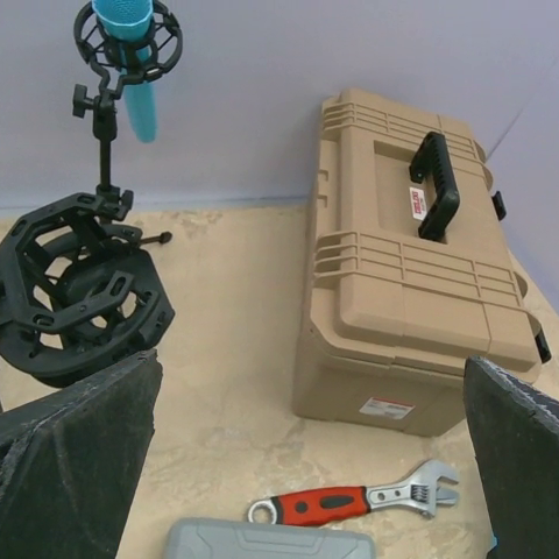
- Right or left: which direction should I push the tan toolbox near 416,288 to widen its gap from the photo's centre line?
- Right
- If a hook dragged the tan toolbox near 416,288 horizontally until it reached the nearer side edge of the picture, would it move left or right?
- Right
